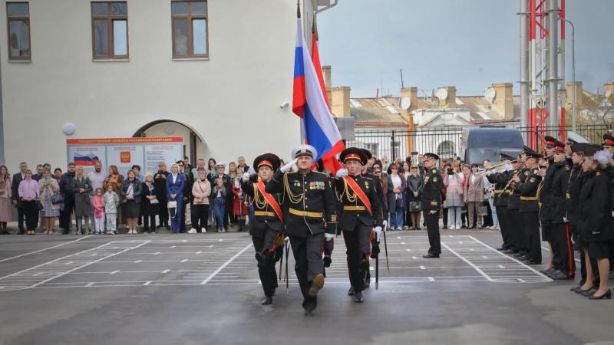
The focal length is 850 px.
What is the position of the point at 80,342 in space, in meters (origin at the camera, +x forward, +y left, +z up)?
(8.37, 2.23, -1.68)

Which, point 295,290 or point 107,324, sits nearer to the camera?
point 107,324

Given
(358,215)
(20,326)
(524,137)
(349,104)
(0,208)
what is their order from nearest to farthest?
(20,326)
(358,215)
(0,208)
(524,137)
(349,104)

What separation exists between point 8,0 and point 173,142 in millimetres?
8077

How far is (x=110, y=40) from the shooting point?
1080 inches

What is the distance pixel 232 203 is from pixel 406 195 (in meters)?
4.76

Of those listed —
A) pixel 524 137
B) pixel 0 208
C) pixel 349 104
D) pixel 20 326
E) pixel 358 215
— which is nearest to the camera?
pixel 20 326

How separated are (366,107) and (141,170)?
185 feet

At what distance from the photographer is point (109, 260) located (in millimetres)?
16141

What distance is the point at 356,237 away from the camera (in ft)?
36.4

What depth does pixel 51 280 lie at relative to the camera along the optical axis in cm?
1320

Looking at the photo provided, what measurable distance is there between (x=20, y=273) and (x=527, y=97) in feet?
79.7

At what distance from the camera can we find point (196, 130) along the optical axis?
27.4m

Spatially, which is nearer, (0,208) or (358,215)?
(358,215)

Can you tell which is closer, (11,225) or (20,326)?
(20,326)

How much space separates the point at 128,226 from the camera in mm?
23062

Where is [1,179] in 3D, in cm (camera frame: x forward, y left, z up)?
(2381, 858, -20)

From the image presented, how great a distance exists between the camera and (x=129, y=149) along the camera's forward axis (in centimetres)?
2433

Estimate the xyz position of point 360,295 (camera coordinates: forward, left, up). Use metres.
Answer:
(10.52, -0.66, -1.53)

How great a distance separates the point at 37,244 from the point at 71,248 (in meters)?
1.60

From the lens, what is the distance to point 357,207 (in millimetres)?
11023

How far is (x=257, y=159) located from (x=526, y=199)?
17.4 ft

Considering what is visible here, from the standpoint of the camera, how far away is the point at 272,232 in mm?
10641
